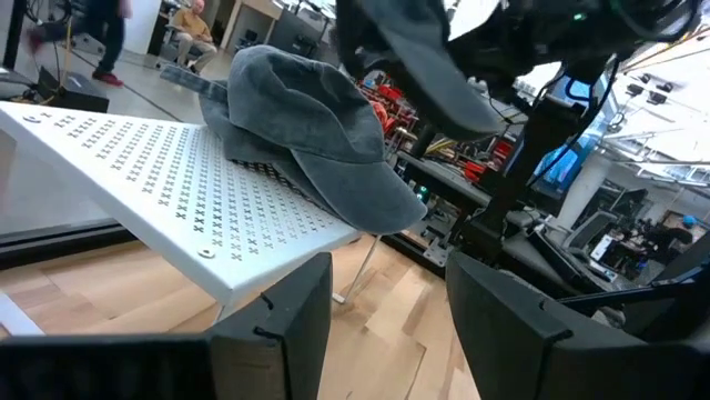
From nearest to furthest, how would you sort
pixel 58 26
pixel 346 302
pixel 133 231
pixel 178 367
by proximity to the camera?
1. pixel 178 367
2. pixel 133 231
3. pixel 346 302
4. pixel 58 26

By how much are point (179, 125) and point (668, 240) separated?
4.018m

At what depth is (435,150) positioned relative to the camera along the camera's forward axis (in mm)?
1132

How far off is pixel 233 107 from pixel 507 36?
0.932ft

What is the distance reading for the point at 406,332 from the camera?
0.466 metres

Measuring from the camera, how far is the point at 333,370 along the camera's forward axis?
0.351 m

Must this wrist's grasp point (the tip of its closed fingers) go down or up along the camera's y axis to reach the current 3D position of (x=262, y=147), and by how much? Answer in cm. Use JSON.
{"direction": "up", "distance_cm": 6.9}

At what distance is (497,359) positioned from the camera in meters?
0.075

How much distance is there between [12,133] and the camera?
0.222 m

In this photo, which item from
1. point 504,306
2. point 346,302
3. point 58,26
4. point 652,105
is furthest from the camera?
point 652,105

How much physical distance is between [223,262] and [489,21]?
340mm

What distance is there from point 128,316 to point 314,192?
0.633 feet

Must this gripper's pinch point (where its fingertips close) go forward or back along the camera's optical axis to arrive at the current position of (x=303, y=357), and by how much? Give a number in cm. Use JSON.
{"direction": "back", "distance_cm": 3.6}

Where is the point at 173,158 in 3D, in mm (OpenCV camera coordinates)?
(-142, -34, 276)

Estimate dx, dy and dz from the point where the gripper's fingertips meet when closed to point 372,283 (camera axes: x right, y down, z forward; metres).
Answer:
(0.011, 0.104, 0.437)

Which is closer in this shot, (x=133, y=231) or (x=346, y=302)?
(x=133, y=231)

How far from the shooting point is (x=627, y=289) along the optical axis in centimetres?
61.0

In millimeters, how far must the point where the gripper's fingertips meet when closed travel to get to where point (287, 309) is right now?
46

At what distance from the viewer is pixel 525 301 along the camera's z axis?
7.2 cm

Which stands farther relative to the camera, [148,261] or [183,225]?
[148,261]

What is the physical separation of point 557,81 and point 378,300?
449 millimetres

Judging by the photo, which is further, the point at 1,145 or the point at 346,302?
the point at 346,302

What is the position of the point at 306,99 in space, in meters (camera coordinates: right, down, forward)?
(-0.044, -0.088, 0.306)

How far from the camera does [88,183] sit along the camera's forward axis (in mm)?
202

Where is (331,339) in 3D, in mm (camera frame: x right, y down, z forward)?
(-30, 149, 391)

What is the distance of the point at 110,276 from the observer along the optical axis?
1.109 feet

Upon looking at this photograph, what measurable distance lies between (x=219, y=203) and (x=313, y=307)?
0.602ft
